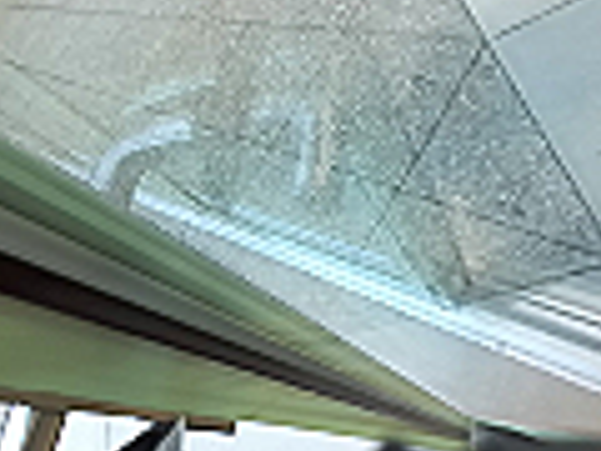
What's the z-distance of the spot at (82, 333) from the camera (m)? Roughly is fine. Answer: I'd say 0.16 m.
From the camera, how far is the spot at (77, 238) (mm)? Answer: Looks like 155 mm.
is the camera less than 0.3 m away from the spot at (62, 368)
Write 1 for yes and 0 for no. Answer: 1
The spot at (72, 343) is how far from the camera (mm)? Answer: Roughly 161 mm.
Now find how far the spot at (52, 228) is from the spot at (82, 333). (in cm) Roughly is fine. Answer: 4 cm
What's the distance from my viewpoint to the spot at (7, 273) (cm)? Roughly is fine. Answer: I'd estimate 13 cm.
